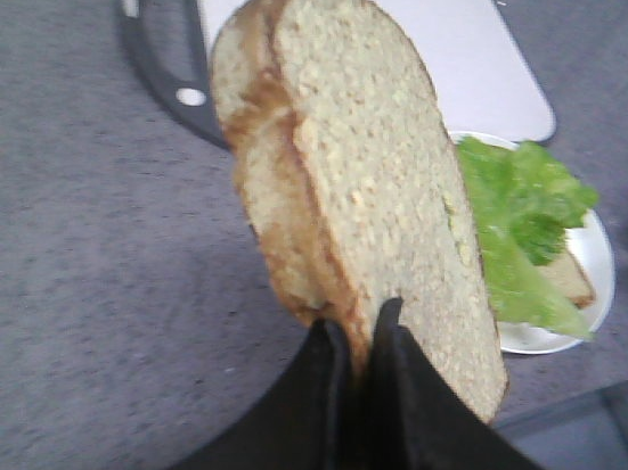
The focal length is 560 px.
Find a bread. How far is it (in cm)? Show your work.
Location: (565, 273)
Edge pixels: (554, 260), (585, 306)
Apparent span = sqrt((585 - 554)**2 + (306 - 260)**2) = 55 px
Physical span ~ 3.9 cm
Distance from the camera = focal length * physical span / apparent span = 560 * 3.9 / 55 = 39.7 cm
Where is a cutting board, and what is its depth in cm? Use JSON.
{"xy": [487, 88], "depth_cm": 50.1}
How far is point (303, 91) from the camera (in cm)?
11.9
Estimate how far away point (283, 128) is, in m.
0.114
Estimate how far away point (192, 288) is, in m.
0.320
